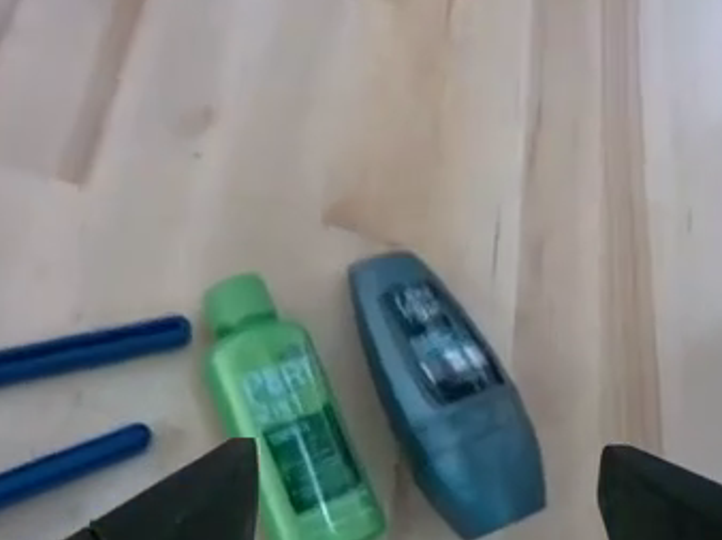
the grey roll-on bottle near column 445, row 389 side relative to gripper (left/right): Right
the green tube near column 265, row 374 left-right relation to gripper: Left
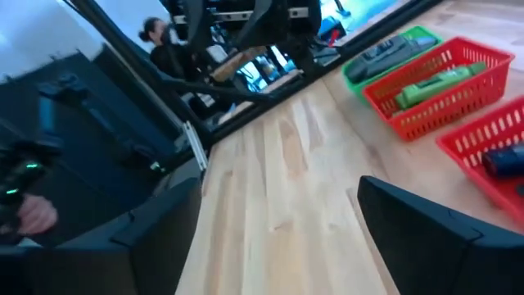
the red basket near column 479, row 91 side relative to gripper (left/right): Right
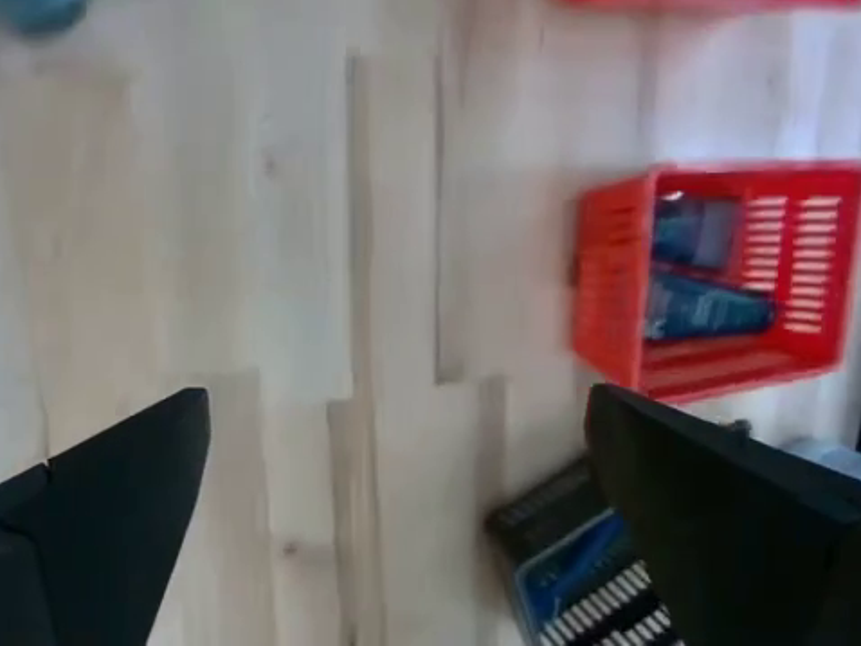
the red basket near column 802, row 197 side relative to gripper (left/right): Right
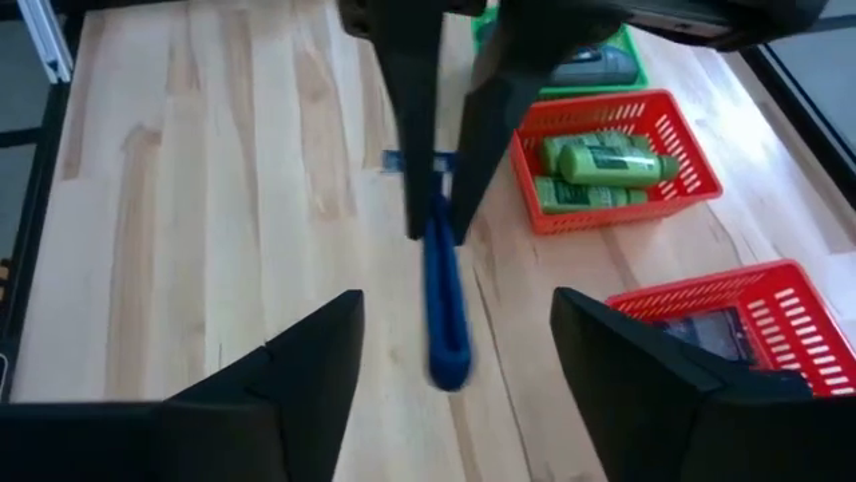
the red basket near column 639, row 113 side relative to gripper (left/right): Right
